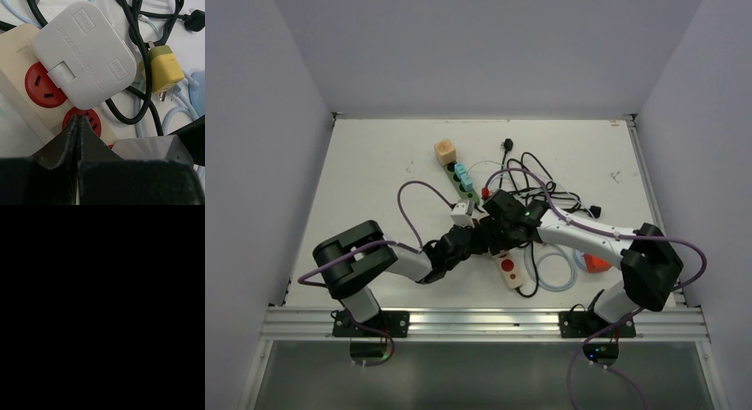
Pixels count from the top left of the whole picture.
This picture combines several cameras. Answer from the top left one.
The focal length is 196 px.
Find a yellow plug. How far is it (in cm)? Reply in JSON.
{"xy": [160, 67], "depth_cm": 21.6}
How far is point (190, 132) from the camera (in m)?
0.125
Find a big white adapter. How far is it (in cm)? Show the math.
Location: (85, 52)
Edge pixels: (57, 15), (112, 96)
Apparent span = sqrt((112 - 57)^2 + (96 - 15)^2) = 98 px
Physical span ≈ 6.4 cm
Distance from the camera = focal length * physical span / apparent span = 196 * 6.4 / 98 = 12.8 cm
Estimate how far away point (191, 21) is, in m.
0.352
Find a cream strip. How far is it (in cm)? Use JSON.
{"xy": [8, 60], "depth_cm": 13.6}
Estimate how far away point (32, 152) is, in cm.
15.8
